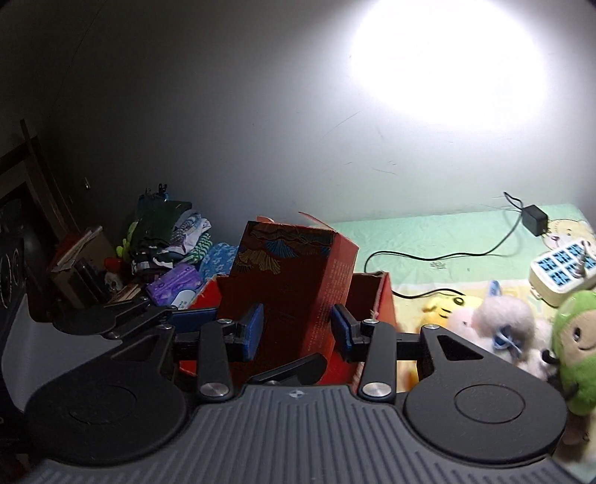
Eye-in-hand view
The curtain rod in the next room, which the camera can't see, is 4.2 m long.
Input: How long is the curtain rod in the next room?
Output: 4.2 m
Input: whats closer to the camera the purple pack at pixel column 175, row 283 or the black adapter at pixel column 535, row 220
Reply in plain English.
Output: That's the black adapter.
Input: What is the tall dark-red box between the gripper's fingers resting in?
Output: It is resting in an open red box.
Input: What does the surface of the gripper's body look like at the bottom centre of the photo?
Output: It is dark grey with raised parallel ridges running along it.
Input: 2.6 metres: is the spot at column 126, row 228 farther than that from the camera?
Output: No.
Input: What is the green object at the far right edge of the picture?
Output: It is a green plush toy with a beige face.
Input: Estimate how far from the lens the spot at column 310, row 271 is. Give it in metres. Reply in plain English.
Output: About 0.136 metres.
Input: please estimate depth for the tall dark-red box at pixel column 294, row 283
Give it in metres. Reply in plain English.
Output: Close to 0.140 metres.
